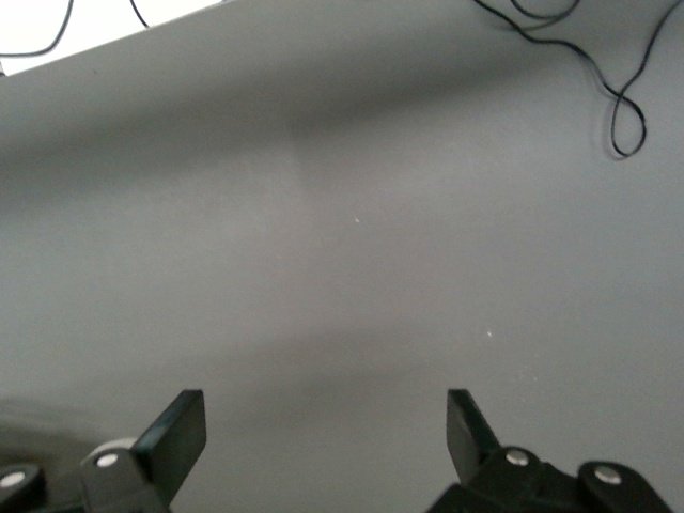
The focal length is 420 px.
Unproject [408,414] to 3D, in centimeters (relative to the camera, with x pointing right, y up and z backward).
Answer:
(9.0, -21.9, -57.8)

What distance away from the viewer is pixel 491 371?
55.6 centimetres

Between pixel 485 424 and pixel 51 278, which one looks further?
pixel 51 278

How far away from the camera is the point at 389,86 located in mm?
525

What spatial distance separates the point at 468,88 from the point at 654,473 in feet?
1.851

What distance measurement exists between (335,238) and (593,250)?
33.1 centimetres

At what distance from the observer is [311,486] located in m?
0.612

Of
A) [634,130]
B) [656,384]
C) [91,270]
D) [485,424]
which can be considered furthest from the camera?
[91,270]

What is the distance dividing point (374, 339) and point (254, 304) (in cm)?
17.5

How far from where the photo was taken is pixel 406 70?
520mm

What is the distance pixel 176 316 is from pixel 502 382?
468 millimetres

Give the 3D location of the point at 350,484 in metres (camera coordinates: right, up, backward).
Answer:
(0.008, -0.333, -0.603)

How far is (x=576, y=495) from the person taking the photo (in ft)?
0.319

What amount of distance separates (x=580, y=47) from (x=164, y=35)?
1.748 feet

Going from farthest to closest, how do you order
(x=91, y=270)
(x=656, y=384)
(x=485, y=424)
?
1. (x=91, y=270)
2. (x=656, y=384)
3. (x=485, y=424)

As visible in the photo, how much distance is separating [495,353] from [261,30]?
1.727 ft

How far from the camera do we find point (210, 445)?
2.044 ft

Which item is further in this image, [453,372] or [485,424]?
[453,372]

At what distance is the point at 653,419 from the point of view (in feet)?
1.766

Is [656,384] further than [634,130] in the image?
Yes

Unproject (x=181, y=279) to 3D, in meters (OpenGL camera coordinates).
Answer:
(-0.236, -0.031, -0.594)

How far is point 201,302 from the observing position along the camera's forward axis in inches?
23.40

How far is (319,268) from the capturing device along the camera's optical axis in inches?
22.28
